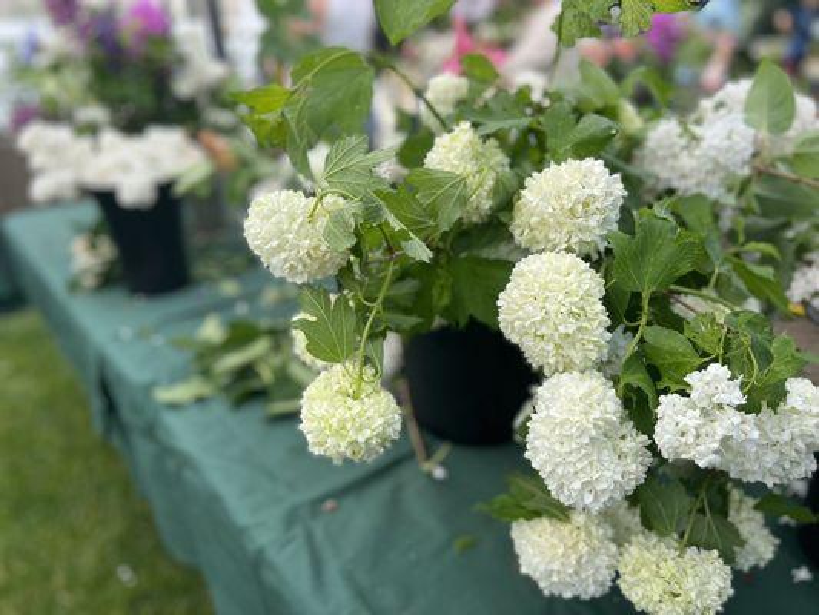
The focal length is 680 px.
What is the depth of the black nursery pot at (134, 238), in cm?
137.7
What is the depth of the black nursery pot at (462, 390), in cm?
81.8
